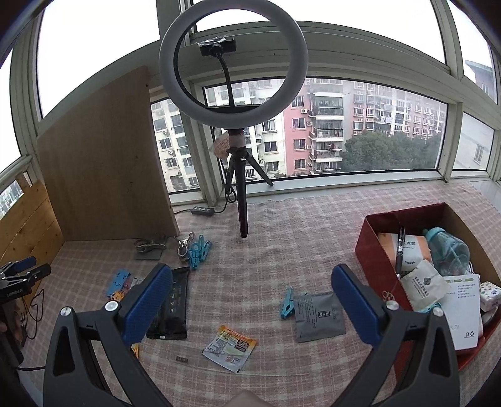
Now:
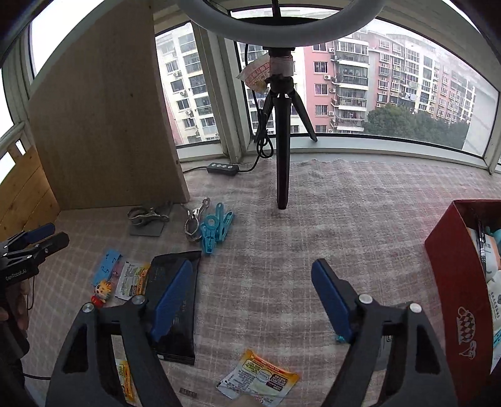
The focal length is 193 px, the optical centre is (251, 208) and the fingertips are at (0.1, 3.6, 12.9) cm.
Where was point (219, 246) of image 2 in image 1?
[201, 263]
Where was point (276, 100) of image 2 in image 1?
[236, 163]
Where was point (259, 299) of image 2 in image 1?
[228, 294]
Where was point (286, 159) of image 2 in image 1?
[243, 203]
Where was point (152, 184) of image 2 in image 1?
[151, 222]
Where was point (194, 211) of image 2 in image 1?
[184, 241]
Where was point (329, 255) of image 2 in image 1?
[275, 264]
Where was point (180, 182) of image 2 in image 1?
[172, 221]
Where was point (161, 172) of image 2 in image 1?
[157, 213]
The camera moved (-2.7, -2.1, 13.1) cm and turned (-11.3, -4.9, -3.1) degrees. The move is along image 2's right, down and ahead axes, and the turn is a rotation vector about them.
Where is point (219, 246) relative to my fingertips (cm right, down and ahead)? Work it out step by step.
Same point in image 1: (201, 263)
Lens distortion: too large to triangulate
Depth by eye ≈ 25.8 cm
Right of the camera = (x − centre x) × depth ÷ focal length = (219 − 251) × 25.8 ÷ 193 = -4.3 cm
Down from the camera = (y − centre y) × depth ÷ focal length = (246 − 208) × 25.8 ÷ 193 = 5.1 cm
From the fingertips = (right, down, depth) − fingertips = (-4.3, 5.1, 25.8) − (0.1, 3.6, 12.9) = (-4.4, 1.5, 12.9) cm
Would the fingertips close on that exact spot? no
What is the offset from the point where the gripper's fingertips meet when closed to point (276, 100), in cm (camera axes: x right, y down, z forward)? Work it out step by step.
Same point in image 1: (236, 163)
Lens distortion: too large to triangulate
Depth by eye ≈ 22.9 cm
Right of the camera ≈ 3.4 cm
Down from the camera ≈ -14.6 cm
From the fingertips = (right, down, depth) − fingertips = (3.4, -14.6, 22.9) − (0.1, 3.6, 12.9) = (3.3, -18.2, 10.0) cm
Would the fingertips close on that exact spot? no
